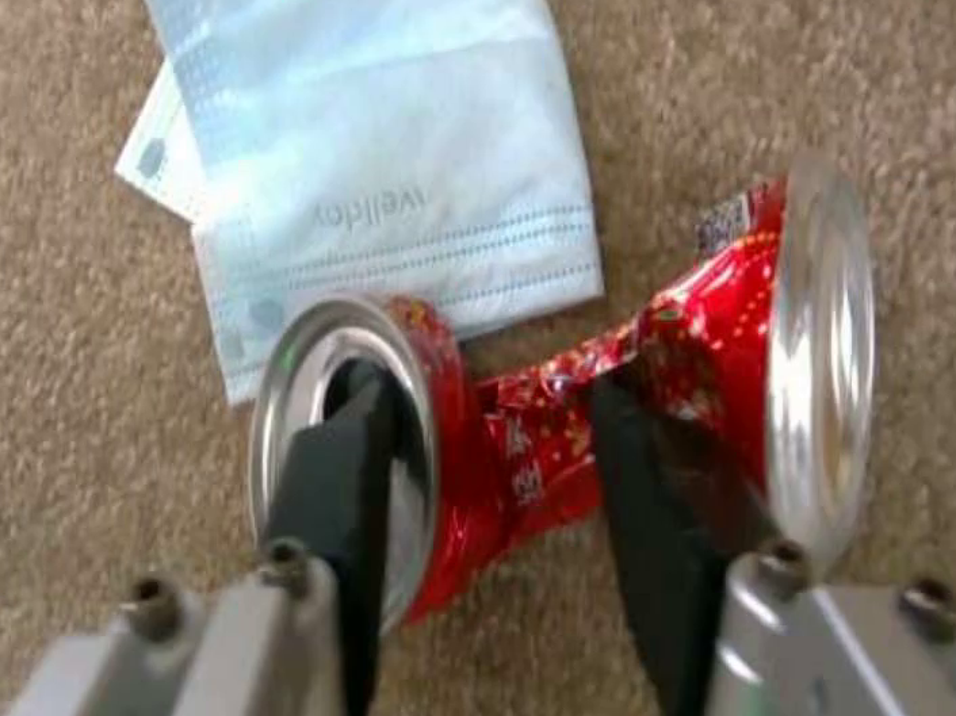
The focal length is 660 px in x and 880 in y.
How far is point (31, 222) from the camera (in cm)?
18.2
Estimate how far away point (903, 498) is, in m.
0.13
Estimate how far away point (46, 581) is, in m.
0.17
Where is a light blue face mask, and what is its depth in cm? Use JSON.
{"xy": [377, 96], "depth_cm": 14.7}
